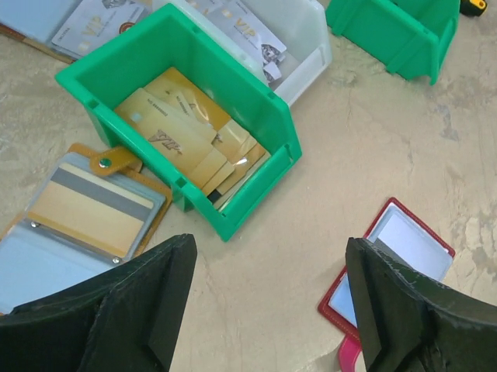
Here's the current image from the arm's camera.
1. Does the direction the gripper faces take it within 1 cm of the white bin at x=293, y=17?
no
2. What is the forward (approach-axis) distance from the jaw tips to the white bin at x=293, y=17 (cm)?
31.6
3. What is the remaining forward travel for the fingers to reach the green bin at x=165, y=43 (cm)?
23.2
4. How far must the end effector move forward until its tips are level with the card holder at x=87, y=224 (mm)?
86
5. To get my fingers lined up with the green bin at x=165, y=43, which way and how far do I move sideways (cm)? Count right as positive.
-10.7
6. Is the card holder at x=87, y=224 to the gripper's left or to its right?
left
